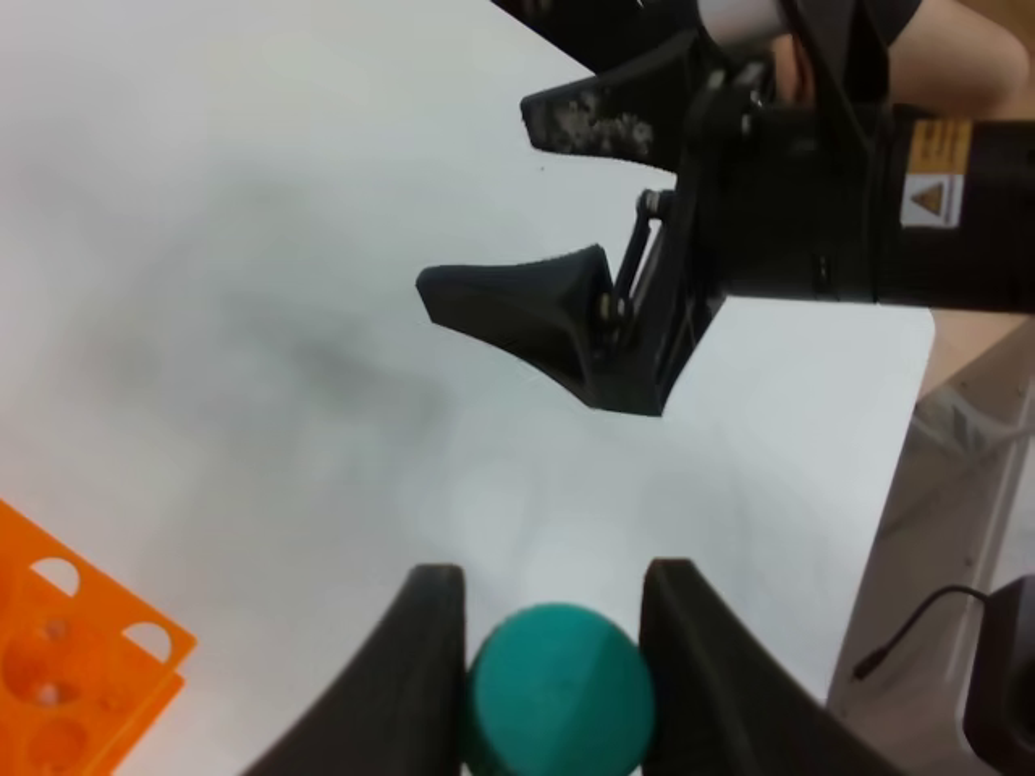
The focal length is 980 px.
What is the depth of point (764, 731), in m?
0.084
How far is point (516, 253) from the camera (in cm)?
48.2
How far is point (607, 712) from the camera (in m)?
0.097
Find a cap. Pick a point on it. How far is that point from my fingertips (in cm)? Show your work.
Where the fingertips would meet: pixel (553, 632), depth ≈ 12.4 cm
Cap: pixel (560, 689), depth ≈ 9.7 cm
Ahead = object depth - fingertip depth = 9.7 - 12.4 = -2.7 cm
Right of the fingertips ≈ 0.0 cm
Down from the fingertips ≈ -0.1 cm
Total distance = sqrt(ahead^2 + right^2 + down^2) = sqrt((-2.7)^2 + 0.0^2 + (-0.1)^2) = 2.7 cm
